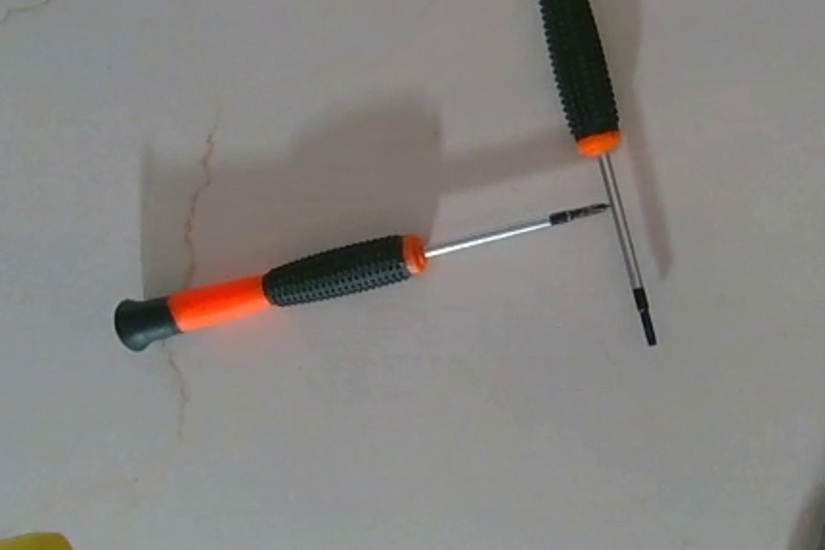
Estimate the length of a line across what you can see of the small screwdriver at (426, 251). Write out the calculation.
Physical size ≈ 14.5 cm
Edge pixels: (115, 329), (607, 207)
Apparent size = √((607 - 115)² + (329 - 207)²) = 507 px
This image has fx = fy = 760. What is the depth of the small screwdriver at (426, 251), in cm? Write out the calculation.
Depth = focal length · physical size / apparent size = 760 · 14.5 / 507 = 21.7 cm
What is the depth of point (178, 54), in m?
0.226
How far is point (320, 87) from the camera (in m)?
0.214
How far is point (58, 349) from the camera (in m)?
0.243
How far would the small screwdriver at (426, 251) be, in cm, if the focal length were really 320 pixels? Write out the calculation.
Depth = focal length · physical size / apparent size = 320 · 14.5 / 507 = 9.2 cm
